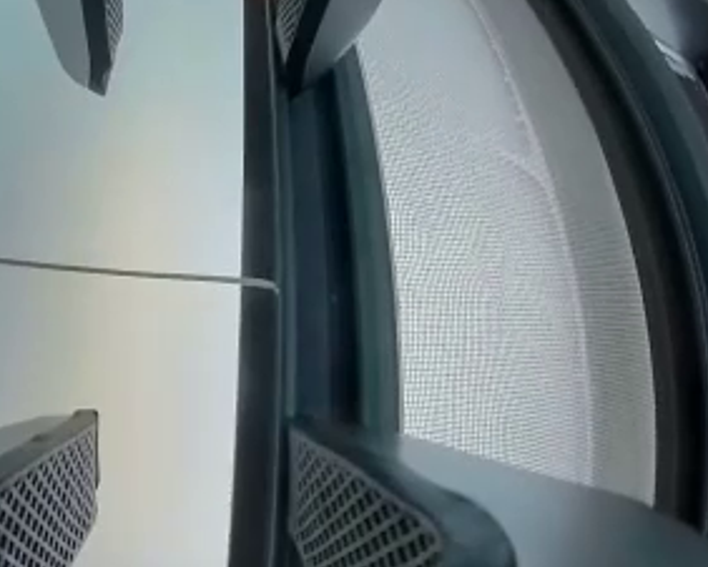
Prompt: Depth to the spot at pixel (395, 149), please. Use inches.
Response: 9.2

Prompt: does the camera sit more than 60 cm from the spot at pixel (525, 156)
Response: nope

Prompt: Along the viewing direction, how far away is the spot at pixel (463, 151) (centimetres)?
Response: 25.8

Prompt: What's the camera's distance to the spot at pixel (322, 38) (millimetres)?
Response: 112

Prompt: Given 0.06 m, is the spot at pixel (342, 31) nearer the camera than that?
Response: nope

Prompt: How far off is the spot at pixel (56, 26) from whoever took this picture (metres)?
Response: 0.076

